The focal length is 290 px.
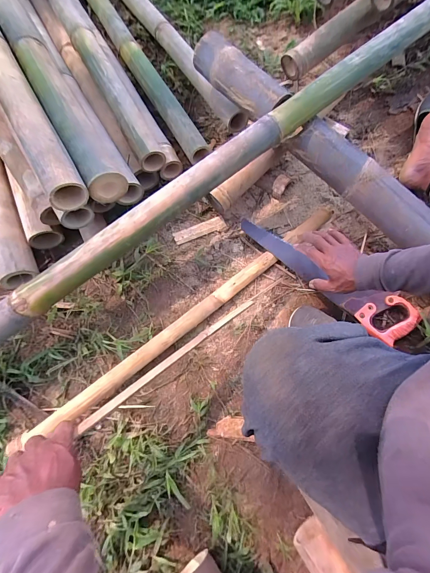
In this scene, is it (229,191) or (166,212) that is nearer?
(166,212)

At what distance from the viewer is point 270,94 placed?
62.9 cm

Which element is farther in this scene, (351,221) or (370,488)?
(351,221)

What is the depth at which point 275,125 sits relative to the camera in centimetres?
56.9

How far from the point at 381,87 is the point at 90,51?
2.904 feet

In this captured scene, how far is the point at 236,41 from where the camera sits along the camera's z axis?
3.329 feet

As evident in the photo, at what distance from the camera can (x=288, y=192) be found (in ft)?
2.522

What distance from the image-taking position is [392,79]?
0.859 metres

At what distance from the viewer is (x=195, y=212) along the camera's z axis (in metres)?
0.780

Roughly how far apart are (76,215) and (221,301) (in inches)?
14.12

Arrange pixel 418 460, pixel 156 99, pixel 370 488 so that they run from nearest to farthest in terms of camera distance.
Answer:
pixel 418 460 < pixel 370 488 < pixel 156 99

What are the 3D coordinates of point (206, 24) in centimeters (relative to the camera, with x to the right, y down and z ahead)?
(-2.3, -94.0, 100.4)

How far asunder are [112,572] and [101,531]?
0.223 ft

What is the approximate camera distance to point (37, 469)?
364 millimetres

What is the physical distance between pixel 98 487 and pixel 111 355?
25.2cm

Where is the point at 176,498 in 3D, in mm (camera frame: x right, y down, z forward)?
(-65, 399, 584)

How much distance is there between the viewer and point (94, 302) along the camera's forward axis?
2.354ft

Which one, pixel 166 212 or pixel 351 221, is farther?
pixel 351 221

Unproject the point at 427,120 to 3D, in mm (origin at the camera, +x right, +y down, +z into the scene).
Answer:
(557, -433, 676)

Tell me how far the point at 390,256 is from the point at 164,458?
575 millimetres

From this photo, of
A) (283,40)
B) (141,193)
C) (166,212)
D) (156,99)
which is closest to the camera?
(166,212)

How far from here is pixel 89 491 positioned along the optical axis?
2.037 ft

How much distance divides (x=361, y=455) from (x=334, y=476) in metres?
0.031
